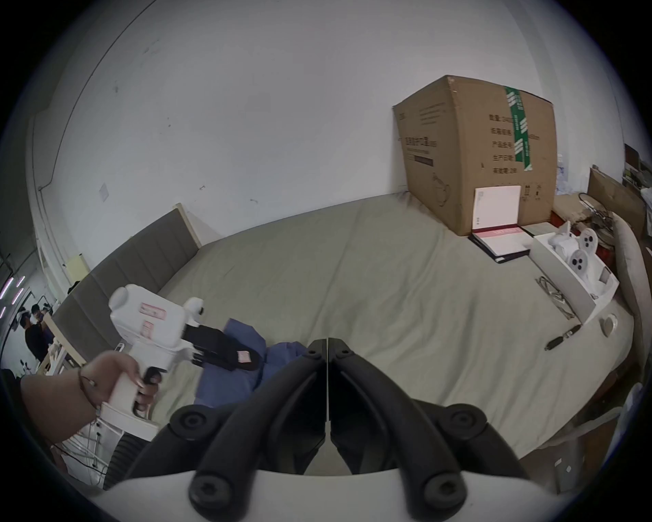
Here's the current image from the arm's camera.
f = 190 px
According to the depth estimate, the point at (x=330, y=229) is 82.8 cm from the camera.
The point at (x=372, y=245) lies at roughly 62.5 cm from the camera.
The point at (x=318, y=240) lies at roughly 75.8 cm from the camera.
